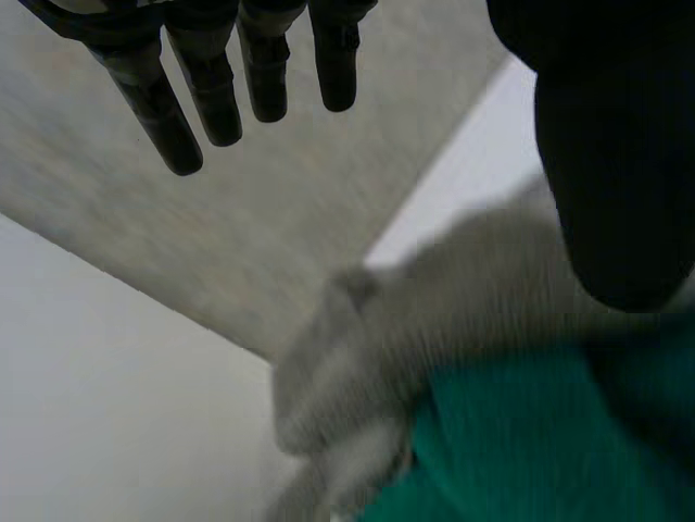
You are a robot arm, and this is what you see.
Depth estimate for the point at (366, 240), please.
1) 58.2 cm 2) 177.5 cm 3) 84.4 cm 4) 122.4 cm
1) 58.2 cm
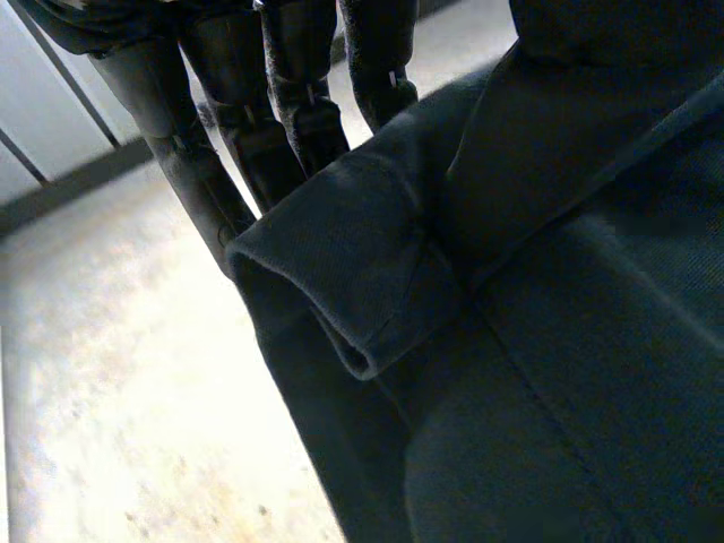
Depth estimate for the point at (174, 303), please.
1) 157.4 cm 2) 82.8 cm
2) 82.8 cm
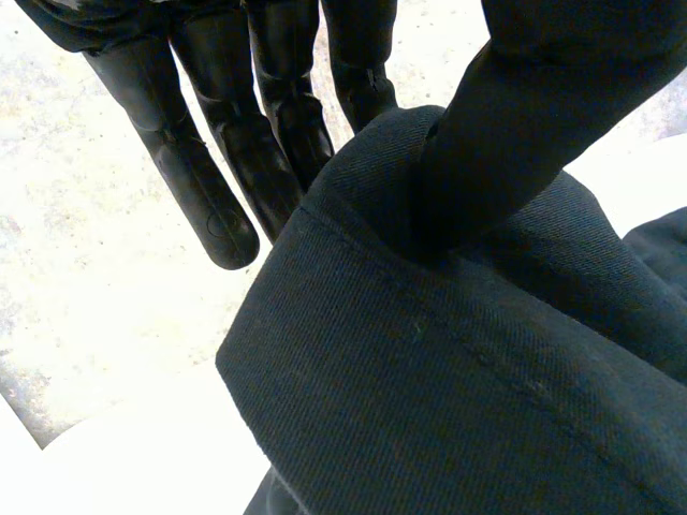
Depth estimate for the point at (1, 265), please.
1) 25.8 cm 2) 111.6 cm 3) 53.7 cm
3) 53.7 cm
